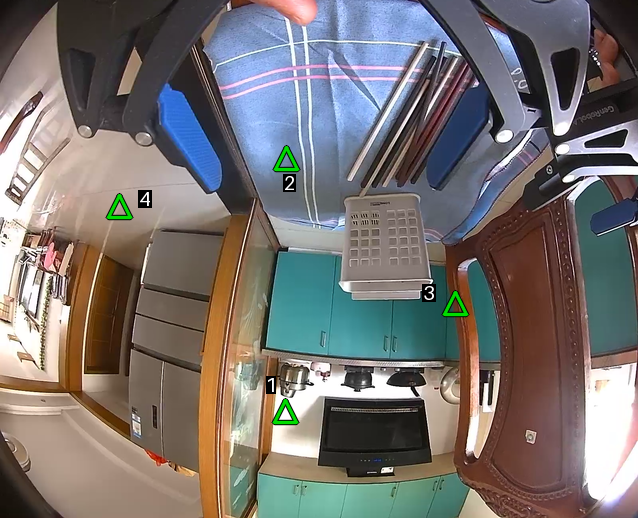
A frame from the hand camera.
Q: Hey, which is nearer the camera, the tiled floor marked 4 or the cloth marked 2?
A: The cloth.
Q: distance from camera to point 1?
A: 1.85 m.
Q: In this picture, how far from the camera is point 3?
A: 0.44 m.
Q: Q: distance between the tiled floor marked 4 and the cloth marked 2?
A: 1.93 m.
